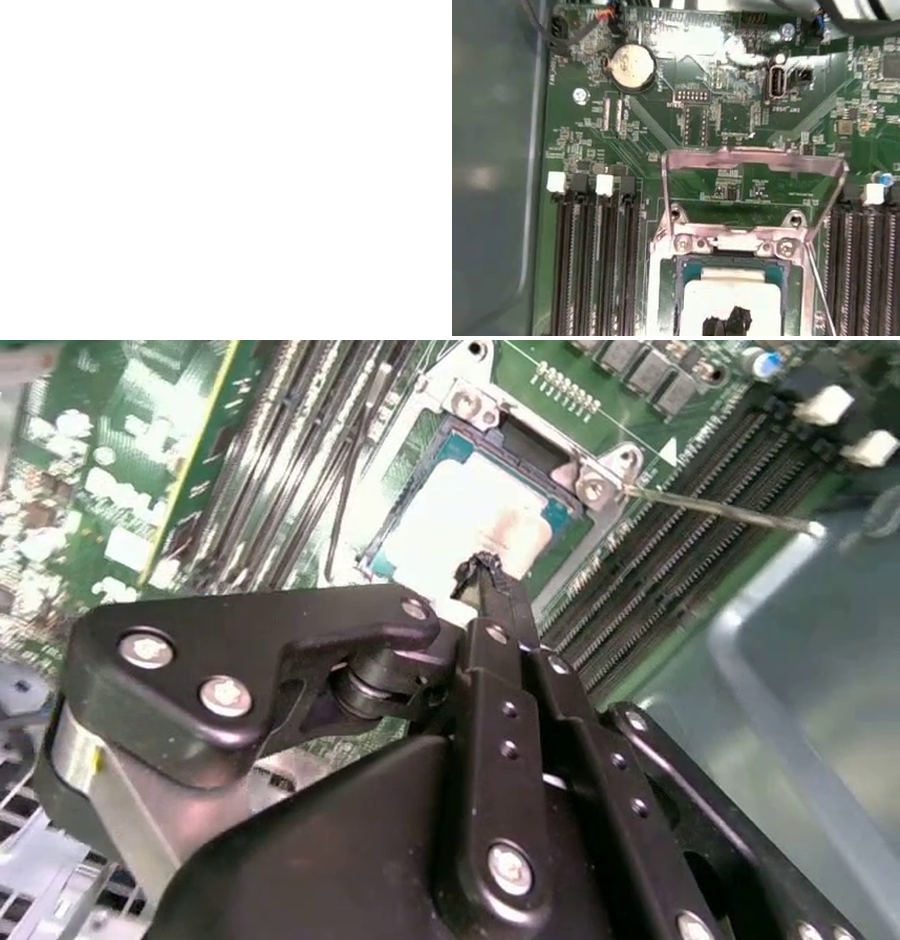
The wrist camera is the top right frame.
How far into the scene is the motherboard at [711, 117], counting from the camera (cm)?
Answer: Roughly 19.5 cm from the viewpoint.
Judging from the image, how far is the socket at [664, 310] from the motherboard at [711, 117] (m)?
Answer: Approximately 0.092 m.
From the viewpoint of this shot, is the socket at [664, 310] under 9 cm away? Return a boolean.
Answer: false
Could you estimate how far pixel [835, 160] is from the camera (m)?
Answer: The camera is 0.190 m from pixel [835, 160].
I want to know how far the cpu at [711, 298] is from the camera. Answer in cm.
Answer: 18.4 cm, roughly.
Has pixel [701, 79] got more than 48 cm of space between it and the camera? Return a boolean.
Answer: false
